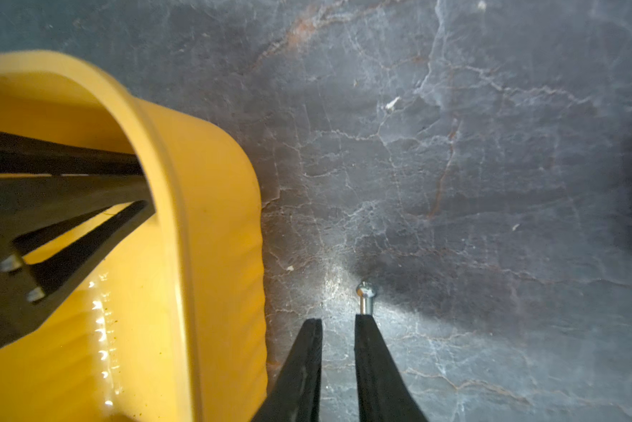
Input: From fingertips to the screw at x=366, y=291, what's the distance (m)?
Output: 0.035
